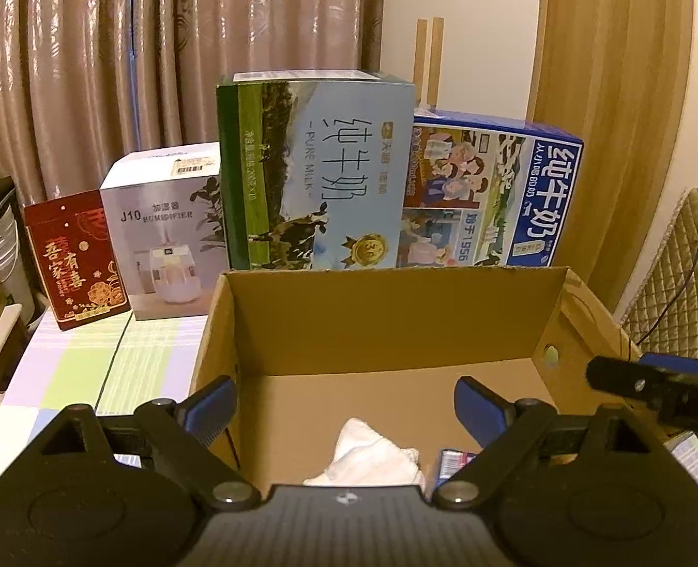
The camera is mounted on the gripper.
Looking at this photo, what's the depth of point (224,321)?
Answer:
It's roughly 28.0cm from the lens.
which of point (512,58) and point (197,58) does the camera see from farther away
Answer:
Point (197,58) lies farther out.
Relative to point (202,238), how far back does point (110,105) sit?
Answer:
Approximately 61.8cm.
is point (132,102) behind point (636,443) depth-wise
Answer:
yep
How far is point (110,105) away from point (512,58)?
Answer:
About 119.9cm apart.
